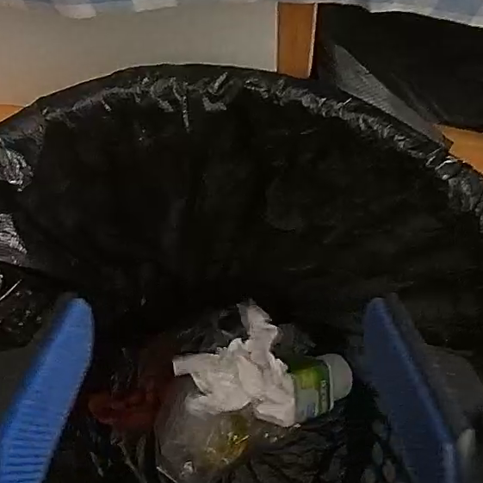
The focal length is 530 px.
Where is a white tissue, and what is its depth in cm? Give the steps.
Location: (242, 374)
Opposite edges: (195, 384), (281, 361)
Apparent size = sqrt((281 - 195)^2 + (384 - 361)^2) = 89 px
Actual size: about 5.8 cm
Distance from the camera = focal length * actual size / apparent size = 530 * 5.8 / 89 = 34.5 cm
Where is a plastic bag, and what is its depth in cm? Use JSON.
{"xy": [165, 196], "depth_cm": 25.8}
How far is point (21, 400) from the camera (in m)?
0.078
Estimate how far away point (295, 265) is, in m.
0.297
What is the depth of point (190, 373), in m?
0.328
